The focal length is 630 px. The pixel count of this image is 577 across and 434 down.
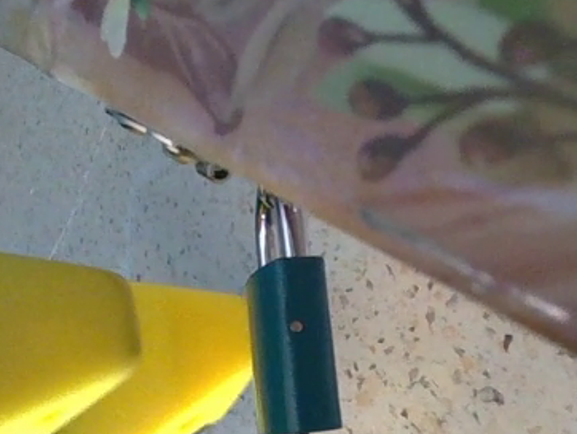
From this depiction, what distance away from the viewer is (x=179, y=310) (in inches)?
5.32

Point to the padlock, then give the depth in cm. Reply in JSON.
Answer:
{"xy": [294, 347], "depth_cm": 8.4}

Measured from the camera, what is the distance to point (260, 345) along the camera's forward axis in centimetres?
8.6

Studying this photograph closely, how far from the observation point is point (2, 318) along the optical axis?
0.08 metres

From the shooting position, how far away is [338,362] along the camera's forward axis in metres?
0.16

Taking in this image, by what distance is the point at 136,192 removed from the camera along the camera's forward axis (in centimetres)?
26.7

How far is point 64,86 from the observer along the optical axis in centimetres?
34.8

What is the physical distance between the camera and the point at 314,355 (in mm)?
84

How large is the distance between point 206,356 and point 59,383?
0.05 m

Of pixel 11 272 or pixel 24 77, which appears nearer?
pixel 11 272

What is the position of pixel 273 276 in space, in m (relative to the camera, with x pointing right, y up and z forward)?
(-0.002, -0.008, 0.087)

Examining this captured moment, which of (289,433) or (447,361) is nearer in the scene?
(289,433)

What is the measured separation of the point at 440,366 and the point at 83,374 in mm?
82

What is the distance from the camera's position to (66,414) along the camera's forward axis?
8.6 centimetres

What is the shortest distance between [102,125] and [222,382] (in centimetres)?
20.2

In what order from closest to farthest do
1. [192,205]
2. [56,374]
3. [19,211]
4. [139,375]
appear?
1. [56,374]
2. [139,375]
3. [192,205]
4. [19,211]

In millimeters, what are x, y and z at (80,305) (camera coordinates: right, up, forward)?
(-28, -12, 85)

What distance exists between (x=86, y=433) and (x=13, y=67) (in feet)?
1.17
